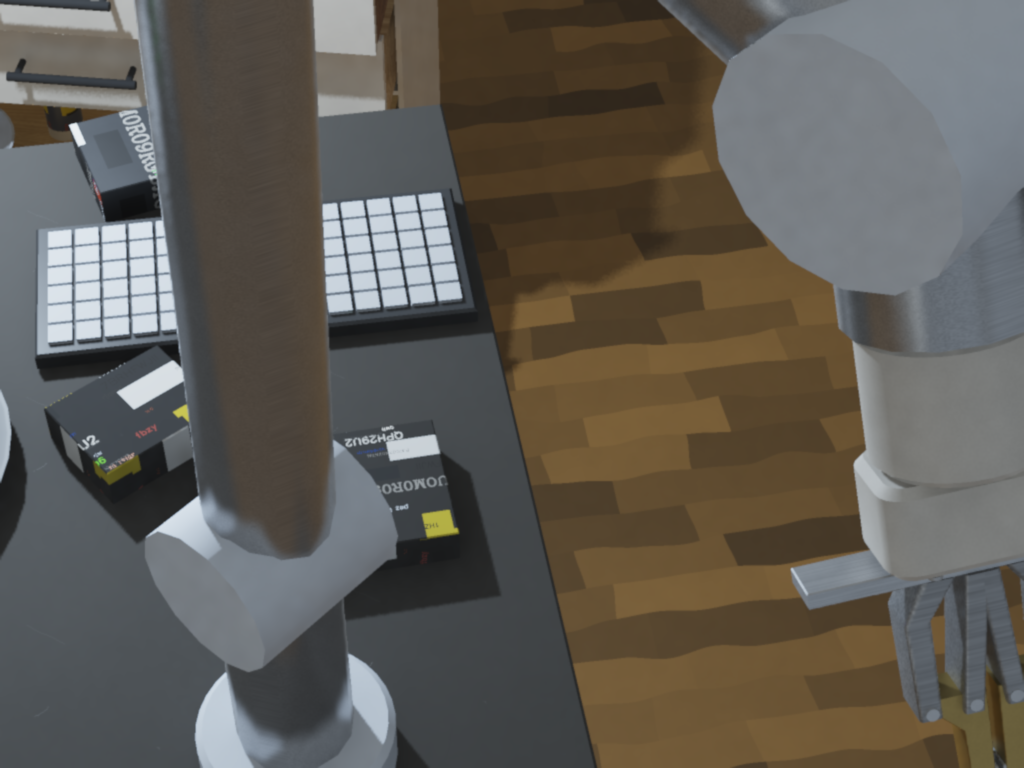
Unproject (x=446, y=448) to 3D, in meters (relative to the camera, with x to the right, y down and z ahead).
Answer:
(-0.043, 0.042, 1.252)

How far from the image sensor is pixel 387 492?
1.193 meters

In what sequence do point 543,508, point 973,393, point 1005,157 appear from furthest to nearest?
point 543,508 → point 973,393 → point 1005,157

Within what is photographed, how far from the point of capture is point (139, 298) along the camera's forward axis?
132.1 centimetres

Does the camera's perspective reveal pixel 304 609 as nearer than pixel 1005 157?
No

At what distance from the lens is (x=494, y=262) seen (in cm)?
271.4

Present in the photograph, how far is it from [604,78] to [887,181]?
2.508 meters

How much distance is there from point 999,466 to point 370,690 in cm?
57.0

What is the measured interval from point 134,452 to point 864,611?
129.9 centimetres

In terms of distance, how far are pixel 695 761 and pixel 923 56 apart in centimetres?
172.4

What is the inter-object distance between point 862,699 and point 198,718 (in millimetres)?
1295

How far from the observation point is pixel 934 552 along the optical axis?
597mm

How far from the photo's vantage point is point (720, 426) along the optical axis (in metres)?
2.504

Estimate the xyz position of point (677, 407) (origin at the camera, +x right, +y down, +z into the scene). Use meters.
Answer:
(0.218, 0.031, 2.526)

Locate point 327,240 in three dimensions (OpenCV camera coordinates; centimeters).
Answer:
(-13.1, -10.2, 136.3)

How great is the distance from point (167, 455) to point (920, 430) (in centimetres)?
73.2

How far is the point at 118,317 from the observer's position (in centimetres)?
131.2

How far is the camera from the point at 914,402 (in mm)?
577

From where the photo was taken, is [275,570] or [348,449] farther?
[348,449]

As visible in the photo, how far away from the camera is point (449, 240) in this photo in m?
1.364

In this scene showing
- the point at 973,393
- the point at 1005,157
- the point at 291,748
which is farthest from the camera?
the point at 291,748

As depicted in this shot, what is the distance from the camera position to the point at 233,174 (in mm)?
723
